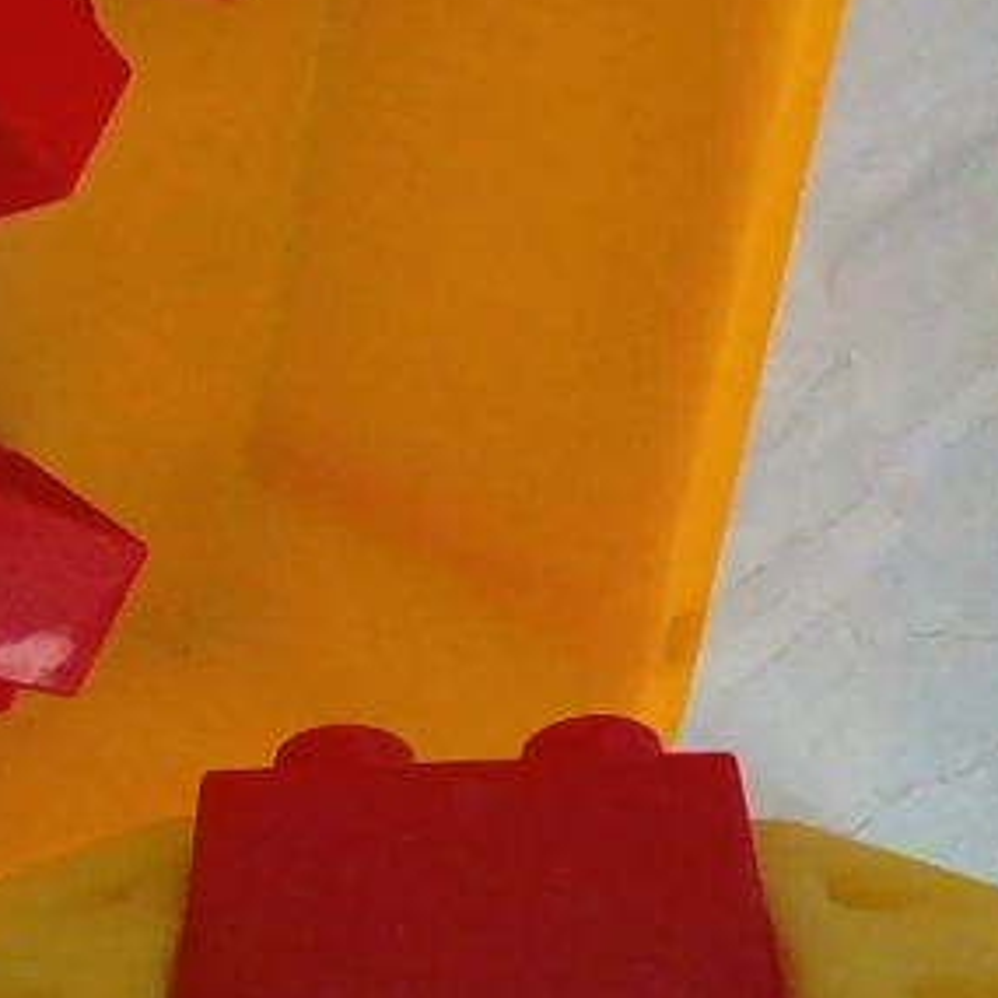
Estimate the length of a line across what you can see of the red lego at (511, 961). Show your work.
Physical size ≈ 3.2 cm
Edges: (176, 961), (775, 961)
Size in the image = 775 - 176 = 599 px
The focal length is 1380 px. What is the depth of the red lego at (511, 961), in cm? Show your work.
Distance from the camera = focal length * physical size / size in the image = 1380 * 3.2 / 599 = 7.4 cm
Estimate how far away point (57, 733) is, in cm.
16.9
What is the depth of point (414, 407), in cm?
17.5
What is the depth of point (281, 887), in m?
0.075
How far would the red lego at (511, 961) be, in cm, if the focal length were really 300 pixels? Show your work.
Distance from the camera = focal length * physical size / size in the image = 300 * 3.2 / 599 = 1.6 cm
